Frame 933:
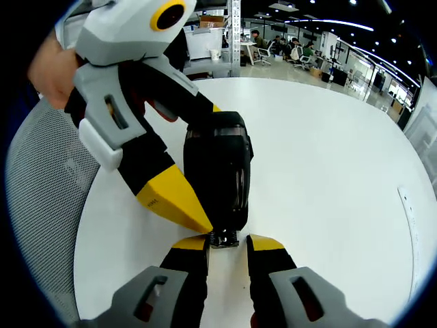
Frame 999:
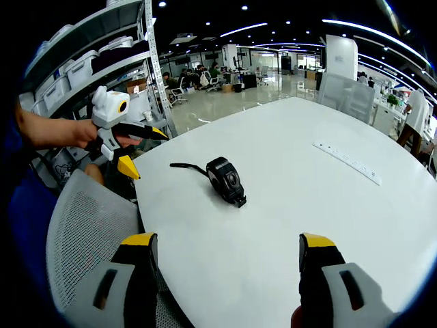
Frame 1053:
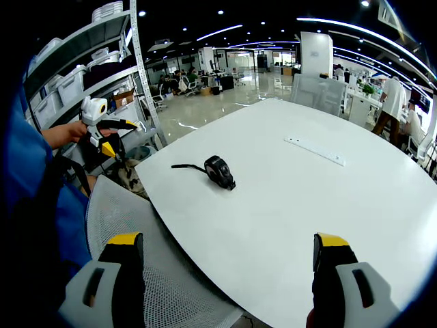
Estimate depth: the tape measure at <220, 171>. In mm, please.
415 millimetres
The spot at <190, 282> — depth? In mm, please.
239 millimetres
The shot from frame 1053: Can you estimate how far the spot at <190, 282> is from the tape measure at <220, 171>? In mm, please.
304 millimetres
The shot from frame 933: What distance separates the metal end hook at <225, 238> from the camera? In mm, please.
101 millimetres
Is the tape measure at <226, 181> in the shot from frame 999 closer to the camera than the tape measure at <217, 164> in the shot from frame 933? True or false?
false
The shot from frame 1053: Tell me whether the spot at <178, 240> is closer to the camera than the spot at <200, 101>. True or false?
true
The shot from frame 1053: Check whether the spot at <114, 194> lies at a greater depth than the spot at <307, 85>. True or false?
false
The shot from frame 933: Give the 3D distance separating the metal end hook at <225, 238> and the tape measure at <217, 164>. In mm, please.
59 millimetres
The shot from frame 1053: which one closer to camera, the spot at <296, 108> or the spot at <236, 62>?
the spot at <296, 108>
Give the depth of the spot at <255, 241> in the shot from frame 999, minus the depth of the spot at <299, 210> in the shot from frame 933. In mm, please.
107 millimetres
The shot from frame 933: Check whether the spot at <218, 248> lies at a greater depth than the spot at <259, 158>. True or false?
false
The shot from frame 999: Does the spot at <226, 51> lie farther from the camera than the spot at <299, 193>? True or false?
true
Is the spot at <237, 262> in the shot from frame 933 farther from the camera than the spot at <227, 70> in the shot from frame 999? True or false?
false
